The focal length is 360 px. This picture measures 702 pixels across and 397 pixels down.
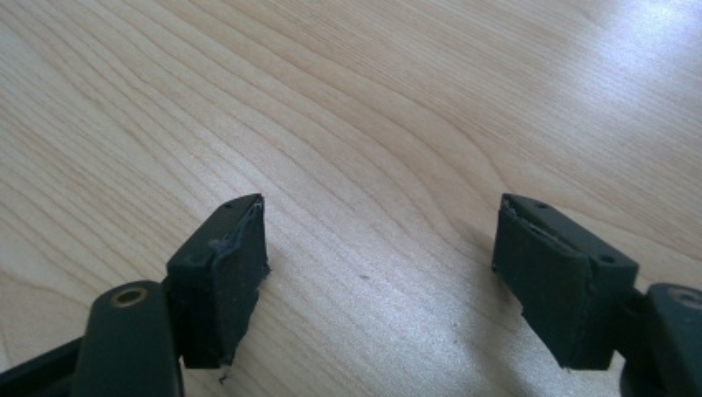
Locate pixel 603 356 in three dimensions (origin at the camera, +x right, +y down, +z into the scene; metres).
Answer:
(0.046, 0.029, 0.065)

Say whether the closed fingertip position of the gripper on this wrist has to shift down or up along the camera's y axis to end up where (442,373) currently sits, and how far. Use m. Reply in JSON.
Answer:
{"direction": "down", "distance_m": 0.039}

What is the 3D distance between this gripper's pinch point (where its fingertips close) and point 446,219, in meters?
0.022

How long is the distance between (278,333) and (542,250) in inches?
2.71

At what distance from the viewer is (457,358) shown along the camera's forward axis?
0.096m

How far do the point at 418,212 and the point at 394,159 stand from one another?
22mm

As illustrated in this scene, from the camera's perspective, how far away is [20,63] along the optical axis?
148mm

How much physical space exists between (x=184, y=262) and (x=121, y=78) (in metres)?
0.120

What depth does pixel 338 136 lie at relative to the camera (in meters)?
0.131

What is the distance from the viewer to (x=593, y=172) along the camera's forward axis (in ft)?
0.408

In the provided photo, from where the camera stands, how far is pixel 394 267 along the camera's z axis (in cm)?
10.8

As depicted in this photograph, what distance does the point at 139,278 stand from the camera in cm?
10.4

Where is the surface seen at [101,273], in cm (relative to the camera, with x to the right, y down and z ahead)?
(-7.3, 2.2, 10.5)

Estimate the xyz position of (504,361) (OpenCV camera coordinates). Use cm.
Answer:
(4.1, 4.4, 9.5)

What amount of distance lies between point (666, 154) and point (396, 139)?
9.7 centimetres

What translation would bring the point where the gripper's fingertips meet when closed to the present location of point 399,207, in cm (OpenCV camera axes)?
(0.7, -0.3, 0.5)

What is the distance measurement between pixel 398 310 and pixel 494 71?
4.15 inches

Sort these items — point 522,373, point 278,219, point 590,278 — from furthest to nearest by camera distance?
point 278,219 → point 522,373 → point 590,278

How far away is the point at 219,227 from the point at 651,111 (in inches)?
6.33

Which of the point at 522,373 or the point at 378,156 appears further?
the point at 378,156

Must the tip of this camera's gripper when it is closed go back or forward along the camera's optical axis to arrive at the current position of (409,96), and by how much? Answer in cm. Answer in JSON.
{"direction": "forward", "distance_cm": 2.8}

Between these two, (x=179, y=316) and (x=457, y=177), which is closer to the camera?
(x=179, y=316)

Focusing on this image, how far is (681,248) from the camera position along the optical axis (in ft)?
0.366

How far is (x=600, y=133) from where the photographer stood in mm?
133

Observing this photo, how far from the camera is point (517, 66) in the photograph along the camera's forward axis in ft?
0.487

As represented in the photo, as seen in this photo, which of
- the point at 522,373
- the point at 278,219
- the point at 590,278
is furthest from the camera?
the point at 278,219

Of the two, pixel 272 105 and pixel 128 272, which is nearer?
pixel 128 272
